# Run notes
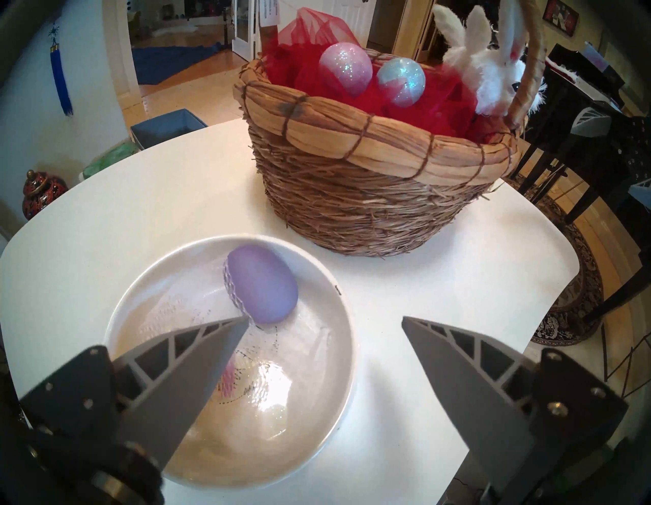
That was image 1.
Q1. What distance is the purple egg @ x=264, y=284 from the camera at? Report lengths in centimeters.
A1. Around 14.5 centimetres.

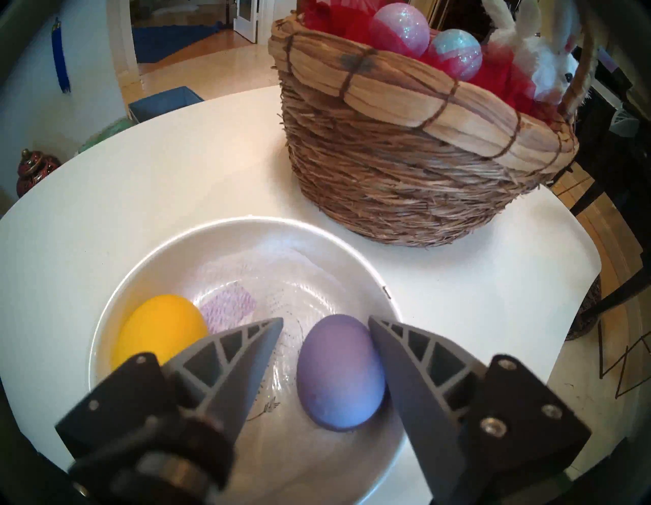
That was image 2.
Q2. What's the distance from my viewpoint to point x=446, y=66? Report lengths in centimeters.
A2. 14.7 centimetres, roughly.

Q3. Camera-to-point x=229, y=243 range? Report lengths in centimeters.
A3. Estimated at 13.0 centimetres.

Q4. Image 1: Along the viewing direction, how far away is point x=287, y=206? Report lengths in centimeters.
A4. About 20.9 centimetres.

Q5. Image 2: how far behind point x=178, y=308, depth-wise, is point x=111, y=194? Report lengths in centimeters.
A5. 7.9 centimetres farther.

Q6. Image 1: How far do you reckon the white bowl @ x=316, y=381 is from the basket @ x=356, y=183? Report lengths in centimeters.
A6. Close to 12.3 centimetres.

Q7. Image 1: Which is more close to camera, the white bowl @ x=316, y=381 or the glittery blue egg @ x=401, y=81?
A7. That's the white bowl.

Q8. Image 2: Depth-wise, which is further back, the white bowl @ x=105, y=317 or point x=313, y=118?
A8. Point x=313, y=118 lies farther out.

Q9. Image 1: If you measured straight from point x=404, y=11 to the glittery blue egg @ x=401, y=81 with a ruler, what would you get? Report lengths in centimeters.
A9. Around 474.0 centimetres, point to point.

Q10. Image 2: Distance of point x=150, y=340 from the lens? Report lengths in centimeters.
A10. Estimated at 9.2 centimetres.

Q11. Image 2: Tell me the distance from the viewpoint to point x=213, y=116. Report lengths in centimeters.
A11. Estimated at 26.6 centimetres.

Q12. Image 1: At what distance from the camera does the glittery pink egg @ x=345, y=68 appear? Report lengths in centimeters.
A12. Around 15.8 centimetres.

